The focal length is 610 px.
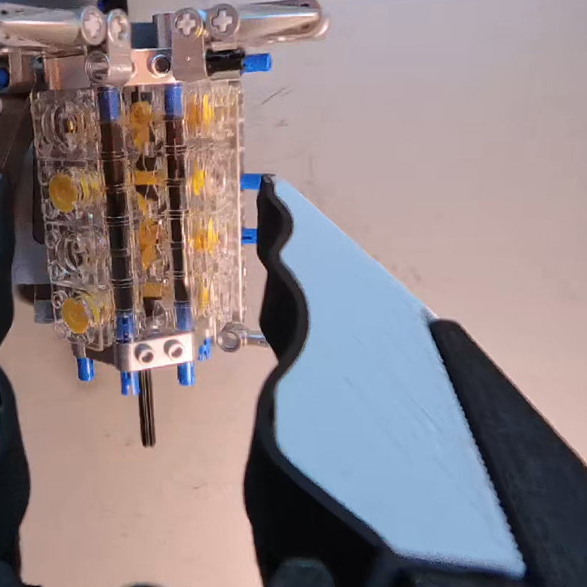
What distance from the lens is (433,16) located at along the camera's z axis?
0.787 feet

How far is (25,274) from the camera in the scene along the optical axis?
0.15 meters

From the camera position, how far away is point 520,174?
254 mm

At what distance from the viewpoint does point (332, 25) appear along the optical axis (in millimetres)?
226

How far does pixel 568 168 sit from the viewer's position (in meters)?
0.26

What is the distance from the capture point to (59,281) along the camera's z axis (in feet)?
0.47

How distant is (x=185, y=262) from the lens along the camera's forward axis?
0.503 feet
